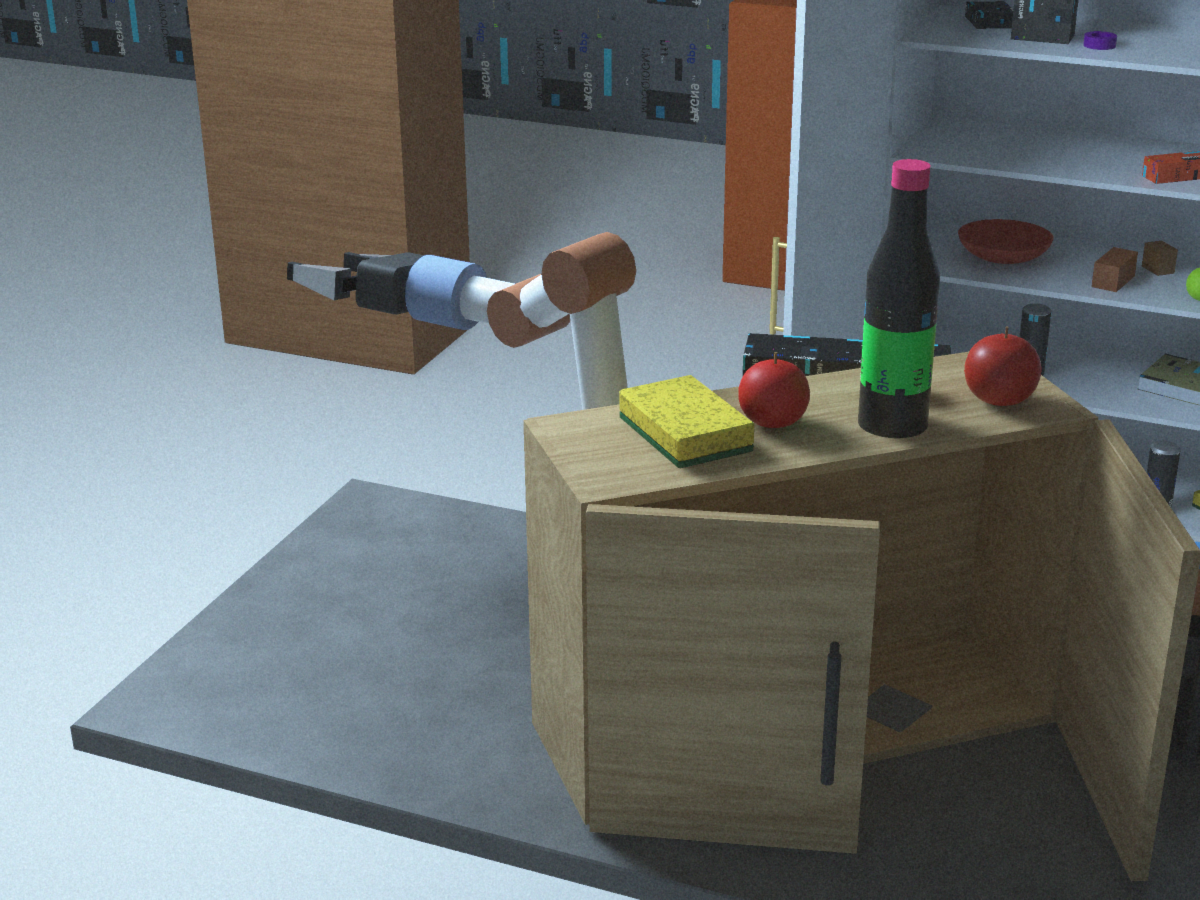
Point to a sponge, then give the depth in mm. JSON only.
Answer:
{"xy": [686, 421], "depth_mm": 1499}

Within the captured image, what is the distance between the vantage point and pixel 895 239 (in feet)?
4.807

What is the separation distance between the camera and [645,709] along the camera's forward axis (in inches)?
58.76

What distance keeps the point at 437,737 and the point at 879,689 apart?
42.5cm

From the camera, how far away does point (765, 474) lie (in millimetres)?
1473

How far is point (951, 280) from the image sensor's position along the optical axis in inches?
128.99

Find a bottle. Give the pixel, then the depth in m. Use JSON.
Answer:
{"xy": [900, 313], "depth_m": 1.477}

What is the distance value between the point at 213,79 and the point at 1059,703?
2.680 metres

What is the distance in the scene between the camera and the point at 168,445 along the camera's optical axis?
3.653 metres

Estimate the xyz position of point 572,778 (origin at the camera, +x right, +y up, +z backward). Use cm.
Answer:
(-2.4, -29.0, -158.9)

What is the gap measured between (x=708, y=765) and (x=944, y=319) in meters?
2.268

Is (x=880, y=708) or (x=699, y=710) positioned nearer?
(x=699, y=710)

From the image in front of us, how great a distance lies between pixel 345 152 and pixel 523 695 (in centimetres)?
225.0

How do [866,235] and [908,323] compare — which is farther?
[866,235]

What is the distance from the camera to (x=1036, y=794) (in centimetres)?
160.4

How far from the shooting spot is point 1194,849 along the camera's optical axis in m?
1.536

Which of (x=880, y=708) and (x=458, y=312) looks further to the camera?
(x=458, y=312)

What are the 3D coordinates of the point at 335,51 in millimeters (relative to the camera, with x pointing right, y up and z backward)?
(-541, 815, -3681)

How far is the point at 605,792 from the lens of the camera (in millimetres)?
1537
